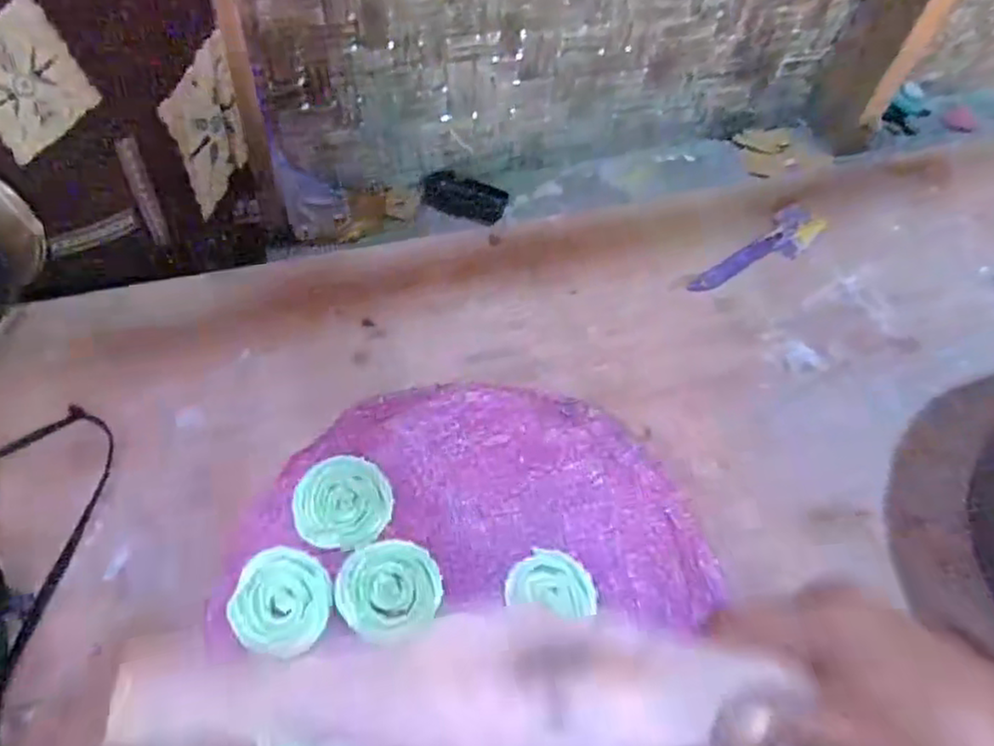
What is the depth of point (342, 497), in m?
0.551
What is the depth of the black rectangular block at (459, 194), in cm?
94.2
